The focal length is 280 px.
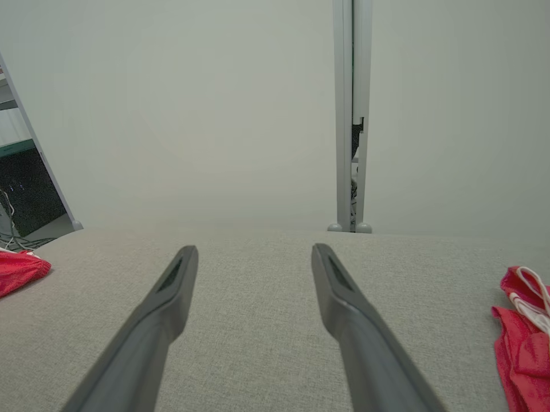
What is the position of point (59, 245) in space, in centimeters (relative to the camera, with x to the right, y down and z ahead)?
(-44.2, 8.0, 53.4)

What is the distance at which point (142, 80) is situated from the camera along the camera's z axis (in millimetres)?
724

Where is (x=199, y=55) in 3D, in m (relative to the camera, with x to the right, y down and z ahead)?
(-0.178, -0.351, 0.668)

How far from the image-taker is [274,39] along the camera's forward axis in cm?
62.1

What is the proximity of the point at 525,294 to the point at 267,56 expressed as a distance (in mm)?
605

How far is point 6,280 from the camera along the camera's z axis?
0.37 m

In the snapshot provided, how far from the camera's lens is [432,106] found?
0.60 meters

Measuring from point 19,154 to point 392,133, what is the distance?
6.583 feet

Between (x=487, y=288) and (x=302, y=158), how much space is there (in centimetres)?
47.9

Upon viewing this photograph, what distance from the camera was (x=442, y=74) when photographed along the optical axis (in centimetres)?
57.8

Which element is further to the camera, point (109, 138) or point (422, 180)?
point (109, 138)

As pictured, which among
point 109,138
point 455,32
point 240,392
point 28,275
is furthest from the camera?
point 109,138

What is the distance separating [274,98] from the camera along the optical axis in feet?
2.20

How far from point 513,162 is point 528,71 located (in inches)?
6.66

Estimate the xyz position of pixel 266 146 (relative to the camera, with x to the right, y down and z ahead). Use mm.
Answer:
(-24, -149, 719)

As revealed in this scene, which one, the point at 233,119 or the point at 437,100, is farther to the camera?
the point at 233,119

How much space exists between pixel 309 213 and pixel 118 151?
0.60 m

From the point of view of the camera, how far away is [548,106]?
0.55m

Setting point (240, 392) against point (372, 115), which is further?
point (372, 115)

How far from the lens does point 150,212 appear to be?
900mm

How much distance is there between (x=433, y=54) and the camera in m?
0.57

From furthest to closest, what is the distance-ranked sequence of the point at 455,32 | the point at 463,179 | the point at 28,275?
1. the point at 463,179
2. the point at 455,32
3. the point at 28,275

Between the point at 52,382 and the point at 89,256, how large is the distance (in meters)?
0.26
